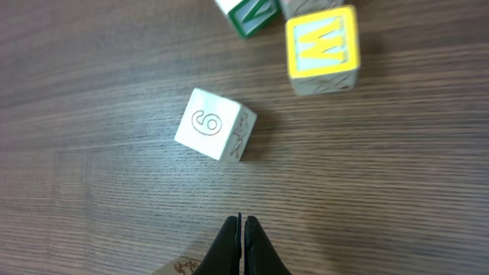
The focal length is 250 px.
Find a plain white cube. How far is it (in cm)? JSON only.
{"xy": [218, 119], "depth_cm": 12.4}
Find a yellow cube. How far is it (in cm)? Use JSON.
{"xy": [323, 49], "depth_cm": 11.2}
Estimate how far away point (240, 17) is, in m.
0.138
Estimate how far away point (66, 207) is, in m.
0.193
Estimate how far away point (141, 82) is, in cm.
18.3
